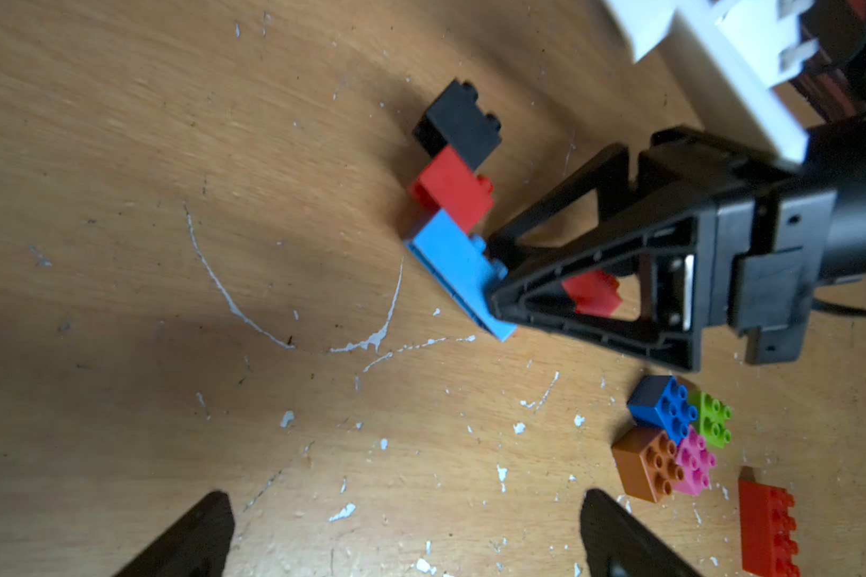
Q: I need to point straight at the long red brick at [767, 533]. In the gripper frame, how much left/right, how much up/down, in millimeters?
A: right by 285 millimeters; down by 183 millimeters
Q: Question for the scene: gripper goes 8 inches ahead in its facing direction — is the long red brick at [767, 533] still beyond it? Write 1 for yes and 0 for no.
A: 0
